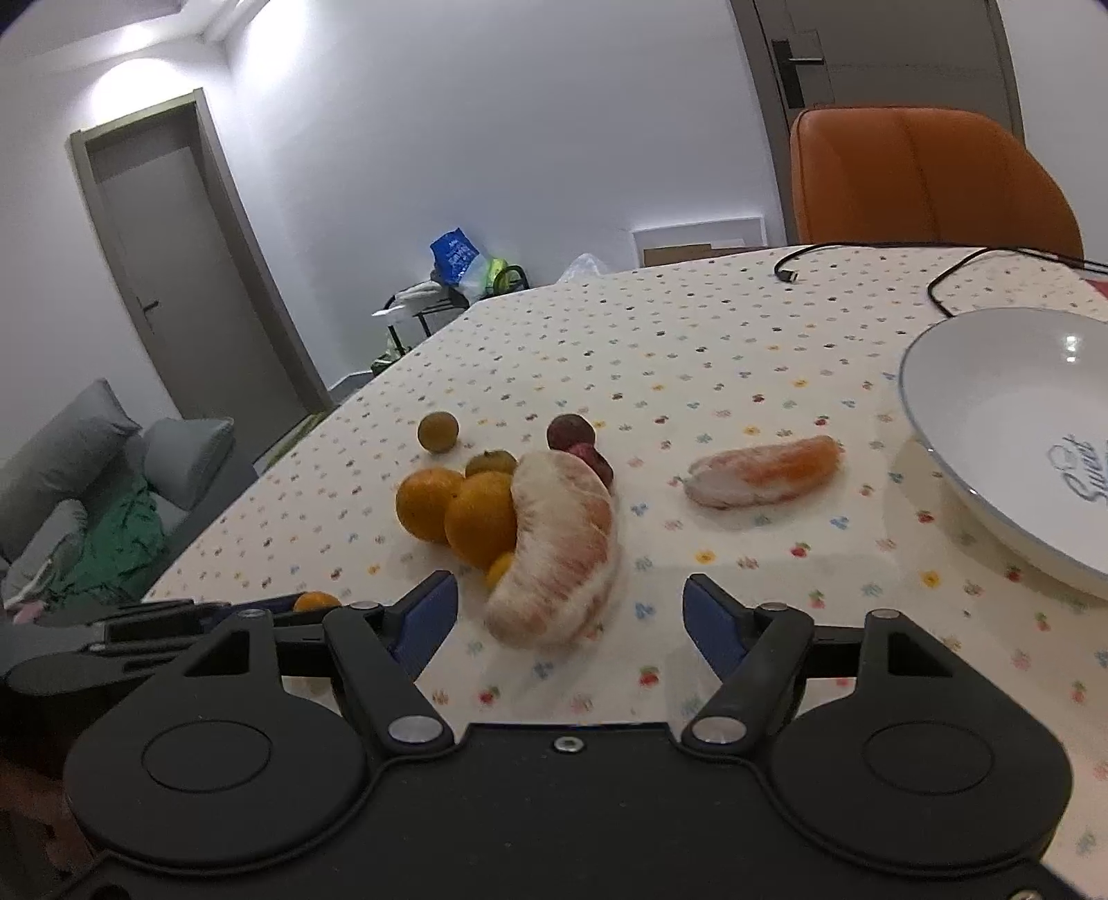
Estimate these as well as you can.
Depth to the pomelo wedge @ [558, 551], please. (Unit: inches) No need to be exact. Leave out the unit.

7

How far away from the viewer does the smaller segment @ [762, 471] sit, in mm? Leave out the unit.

200

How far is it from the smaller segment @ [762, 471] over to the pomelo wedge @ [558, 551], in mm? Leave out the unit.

88

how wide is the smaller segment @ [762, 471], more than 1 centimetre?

yes

